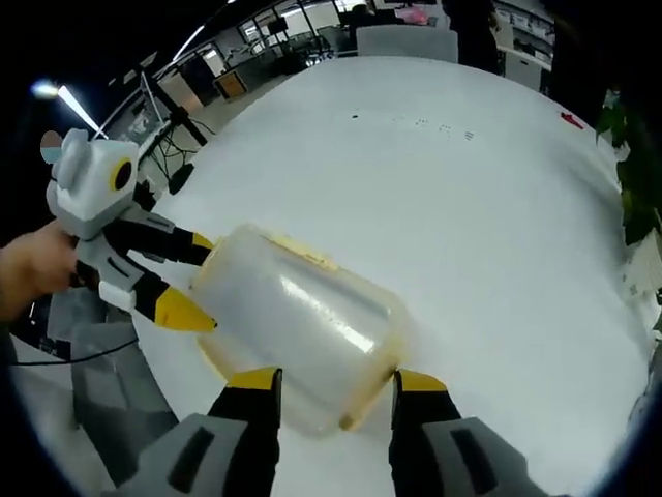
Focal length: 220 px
closest to lens, the point at x=202, y=194 or the point at x=393, y=273	The point at x=393, y=273
the point at x=439, y=285 distance from lens	19 cm
the point at x=304, y=185 / the point at x=428, y=171 distance	17 cm
the point at x=259, y=382 camera distance	9 cm
the point at x=202, y=194 to the point at x=439, y=285 dist	46 cm
distance camera to the point at x=428, y=171	24 cm
viewer distance to the point at x=304, y=185	29 cm
